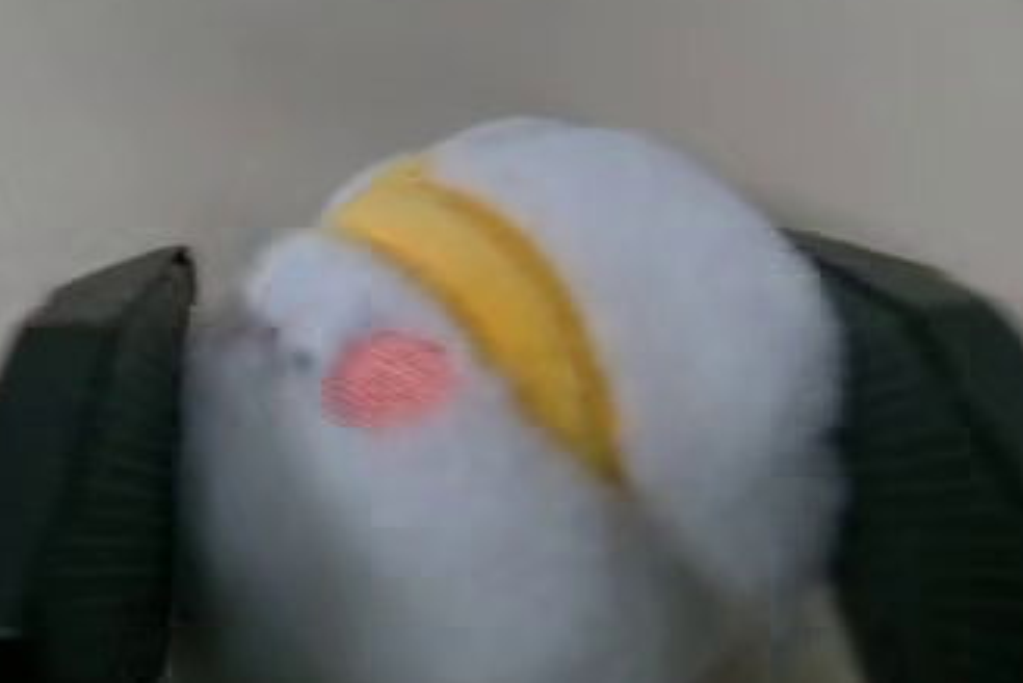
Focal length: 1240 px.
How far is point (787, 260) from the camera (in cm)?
8.5
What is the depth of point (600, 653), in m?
0.075
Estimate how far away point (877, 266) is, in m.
0.085
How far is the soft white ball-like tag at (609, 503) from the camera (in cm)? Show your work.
Actual size ≈ 4.3 cm
Opposite edges: (185, 503), (840, 503)
Apparent size = 840 − 185 = 655 px
Distance = focal length × actual size ÷ apparent size = 1240 × 4.3 ÷ 655 = 8.1 cm
